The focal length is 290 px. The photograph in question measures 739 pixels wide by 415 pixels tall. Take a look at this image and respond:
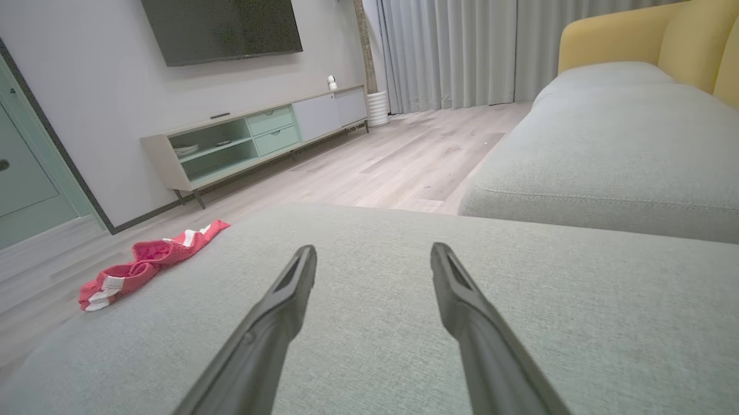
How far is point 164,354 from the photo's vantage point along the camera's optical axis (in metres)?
0.27

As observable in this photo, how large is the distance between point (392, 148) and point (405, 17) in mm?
2241

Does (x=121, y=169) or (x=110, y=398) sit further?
(x=121, y=169)

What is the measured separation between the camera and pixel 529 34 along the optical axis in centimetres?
289.2

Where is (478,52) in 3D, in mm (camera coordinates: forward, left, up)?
(3219, -1256, 2049)

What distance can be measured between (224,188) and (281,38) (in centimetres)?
141.8

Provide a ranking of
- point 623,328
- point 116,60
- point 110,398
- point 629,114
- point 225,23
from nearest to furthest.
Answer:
point 623,328, point 110,398, point 629,114, point 116,60, point 225,23

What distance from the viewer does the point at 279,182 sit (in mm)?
2100

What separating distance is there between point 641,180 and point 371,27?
387.5 cm

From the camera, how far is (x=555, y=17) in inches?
106.65

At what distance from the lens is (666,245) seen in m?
0.27

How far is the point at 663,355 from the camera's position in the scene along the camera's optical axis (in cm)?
16.6

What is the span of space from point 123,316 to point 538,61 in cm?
386.3

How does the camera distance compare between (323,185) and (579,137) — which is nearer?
(579,137)

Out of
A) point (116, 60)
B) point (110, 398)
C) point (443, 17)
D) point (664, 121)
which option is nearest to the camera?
point (110, 398)

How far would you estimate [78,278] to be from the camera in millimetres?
1306

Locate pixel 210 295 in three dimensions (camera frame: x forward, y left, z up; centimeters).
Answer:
(33.3, 18.8, -7.7)

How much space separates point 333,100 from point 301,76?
44.8 cm

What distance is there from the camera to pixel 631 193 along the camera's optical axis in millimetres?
427

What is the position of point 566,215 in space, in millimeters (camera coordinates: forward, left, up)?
(470, -329, 26)

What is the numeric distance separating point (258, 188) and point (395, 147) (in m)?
1.13

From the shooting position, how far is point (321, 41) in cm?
290.2

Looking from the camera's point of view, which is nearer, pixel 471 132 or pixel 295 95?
pixel 471 132
